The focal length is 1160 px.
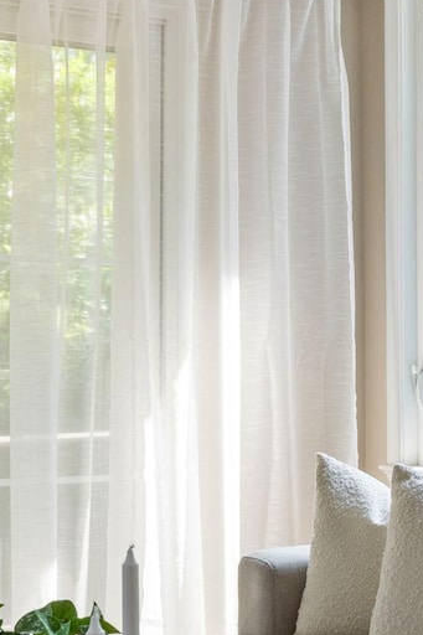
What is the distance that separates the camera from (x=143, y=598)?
342 cm

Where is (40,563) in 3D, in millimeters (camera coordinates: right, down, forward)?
(-490, 704, 3300)

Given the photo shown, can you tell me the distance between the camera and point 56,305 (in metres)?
3.36

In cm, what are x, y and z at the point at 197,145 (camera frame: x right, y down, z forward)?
(-4, -53, 360)

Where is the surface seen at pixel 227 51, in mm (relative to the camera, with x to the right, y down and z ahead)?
(51, -825, 3646)

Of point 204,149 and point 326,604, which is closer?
point 326,604

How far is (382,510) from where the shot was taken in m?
2.81

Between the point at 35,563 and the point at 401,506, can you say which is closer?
the point at 401,506

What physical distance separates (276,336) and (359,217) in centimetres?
59

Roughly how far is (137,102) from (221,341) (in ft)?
2.50

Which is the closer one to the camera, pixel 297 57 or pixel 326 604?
pixel 326 604

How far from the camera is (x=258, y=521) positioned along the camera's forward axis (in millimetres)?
3645

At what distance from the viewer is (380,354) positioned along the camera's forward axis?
3.88 meters

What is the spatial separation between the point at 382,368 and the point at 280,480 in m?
0.54

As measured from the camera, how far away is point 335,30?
381 cm

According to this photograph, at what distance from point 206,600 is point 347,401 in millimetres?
783

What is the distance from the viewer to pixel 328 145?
12.4 ft

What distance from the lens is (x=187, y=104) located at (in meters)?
3.57

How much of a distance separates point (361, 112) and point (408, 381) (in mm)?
949

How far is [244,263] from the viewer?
3675 mm

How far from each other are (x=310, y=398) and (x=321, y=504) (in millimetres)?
913
